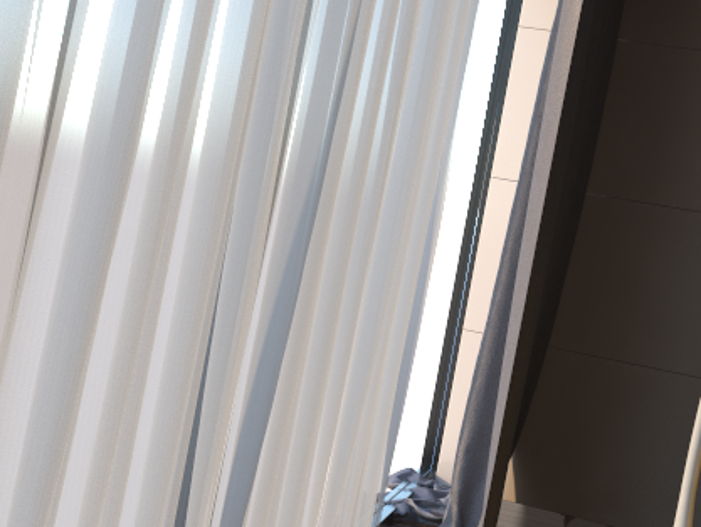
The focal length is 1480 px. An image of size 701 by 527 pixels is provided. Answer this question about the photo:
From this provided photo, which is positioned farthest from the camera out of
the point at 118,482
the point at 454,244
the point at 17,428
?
the point at 454,244

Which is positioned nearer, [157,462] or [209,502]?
[157,462]

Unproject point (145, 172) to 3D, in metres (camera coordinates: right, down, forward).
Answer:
(-0.29, -0.13, 2.19)

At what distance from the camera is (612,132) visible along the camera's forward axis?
6.42 metres

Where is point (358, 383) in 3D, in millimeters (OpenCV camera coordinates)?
(27, 325, 4104)

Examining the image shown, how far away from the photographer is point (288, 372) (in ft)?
10.7

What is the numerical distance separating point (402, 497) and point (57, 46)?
4373mm

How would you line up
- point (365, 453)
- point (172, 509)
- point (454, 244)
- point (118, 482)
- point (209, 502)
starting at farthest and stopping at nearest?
point (454, 244) > point (365, 453) > point (209, 502) > point (172, 509) > point (118, 482)

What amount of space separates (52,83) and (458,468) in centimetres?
326

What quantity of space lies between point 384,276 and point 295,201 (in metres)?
1.11

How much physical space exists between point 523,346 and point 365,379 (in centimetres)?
81

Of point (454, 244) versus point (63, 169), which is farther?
point (454, 244)

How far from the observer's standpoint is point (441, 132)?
459 centimetres

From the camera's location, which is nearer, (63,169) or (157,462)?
(63,169)

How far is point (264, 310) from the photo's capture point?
3027 millimetres

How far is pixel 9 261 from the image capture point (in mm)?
1814

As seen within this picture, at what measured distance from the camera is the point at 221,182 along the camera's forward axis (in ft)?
8.06

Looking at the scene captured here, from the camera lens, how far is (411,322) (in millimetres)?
4851

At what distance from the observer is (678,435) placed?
20.4 ft

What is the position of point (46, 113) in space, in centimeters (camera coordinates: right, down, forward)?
(-36, -18, 182)

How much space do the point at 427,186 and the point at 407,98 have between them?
537 mm

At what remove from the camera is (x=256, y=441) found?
3.04 meters

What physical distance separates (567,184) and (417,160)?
53.8 inches
